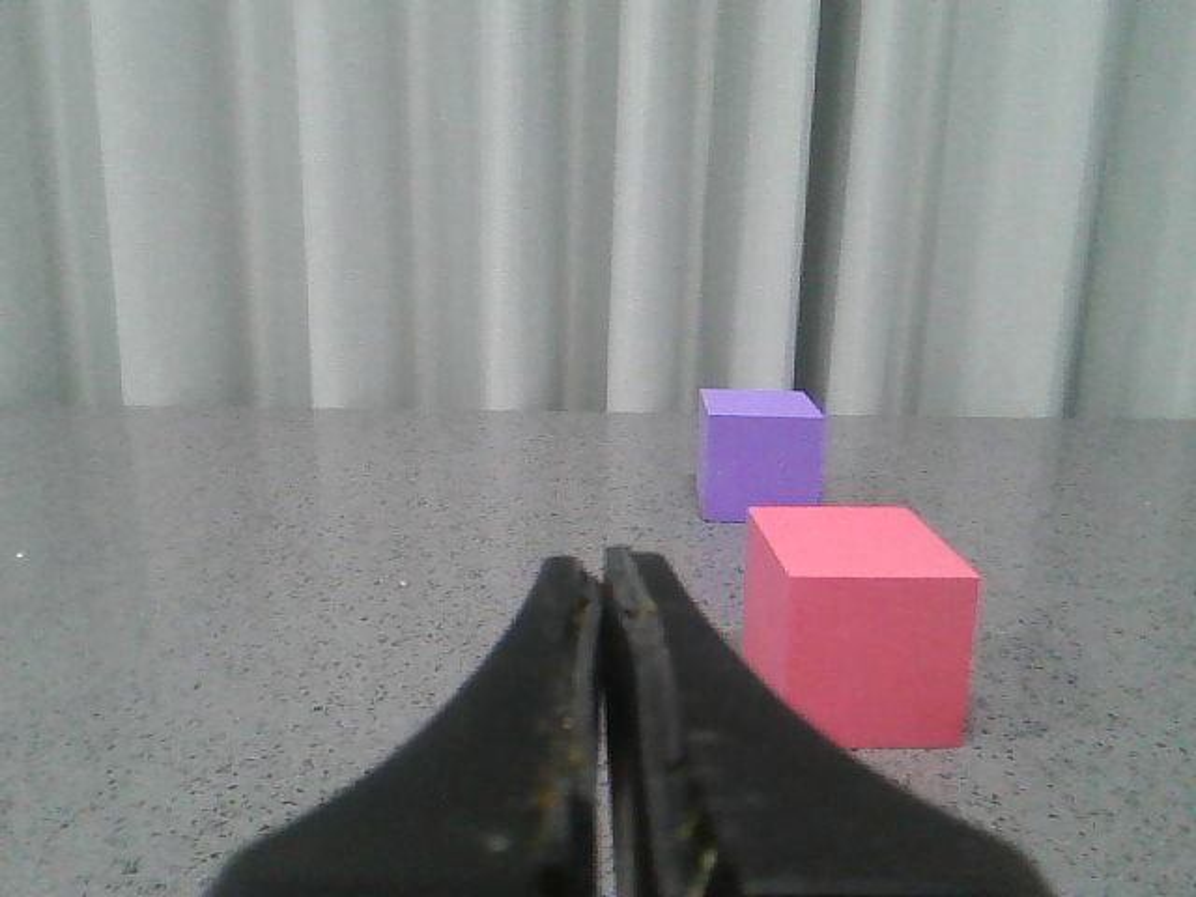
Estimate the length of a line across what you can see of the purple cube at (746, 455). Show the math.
Real size ≈ 6.4 cm
Edge pixels: (700, 454), (821, 457)
Size in the image = √((821 − 700)² + (457 − 454)²) = 121 px
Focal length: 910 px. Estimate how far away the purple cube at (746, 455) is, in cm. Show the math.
Distance from the camera = focal length × real size ÷ size in the image = 910 × 6.4 ÷ 121 = 48.1 cm
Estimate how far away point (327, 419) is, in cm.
69.4
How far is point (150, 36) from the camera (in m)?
0.663
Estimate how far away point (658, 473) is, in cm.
57.5
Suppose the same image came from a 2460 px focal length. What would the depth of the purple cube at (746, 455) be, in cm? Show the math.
Distance from the camera = focal length × real size ÷ size in the image = 2460 × 6.4 ÷ 121 = 130.1 cm
